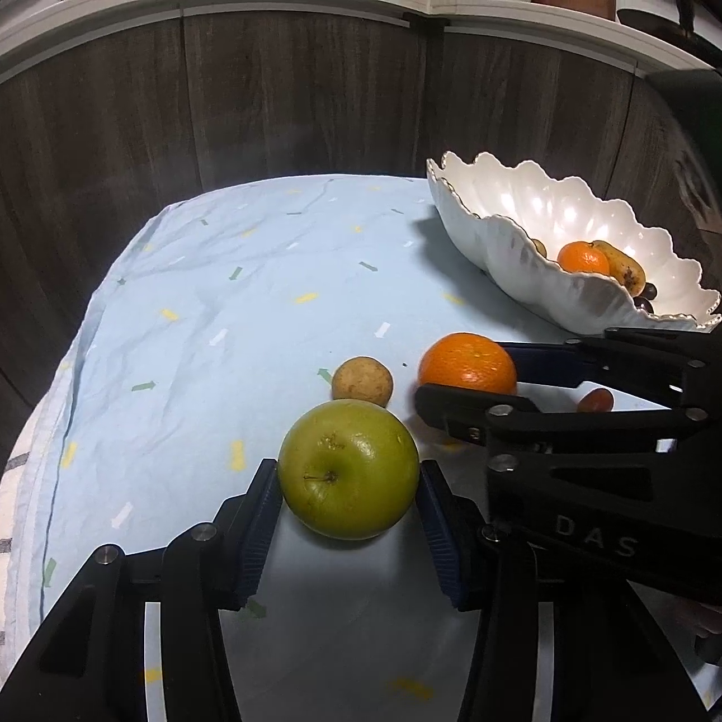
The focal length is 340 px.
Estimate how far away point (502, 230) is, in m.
0.16
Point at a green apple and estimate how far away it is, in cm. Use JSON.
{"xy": [349, 470], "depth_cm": 9.7}
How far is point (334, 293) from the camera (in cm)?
22.0
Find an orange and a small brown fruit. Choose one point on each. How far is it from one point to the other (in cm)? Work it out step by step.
Orange: at (467, 363), depth ~ 13.6 cm
Small brown fruit: at (362, 381), depth ~ 15.1 cm
Offset in the image plane ~ 4.4 cm
Depth offset = 15.1 - 13.6 = 1.5 cm
Total distance = sqrt(offset in the image plane**2 + depth offset**2) = sqrt(4.4**2 + 1.5**2) = 4.6 cm
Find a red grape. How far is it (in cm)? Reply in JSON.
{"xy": [595, 400], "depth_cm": 15.5}
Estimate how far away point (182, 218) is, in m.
0.30
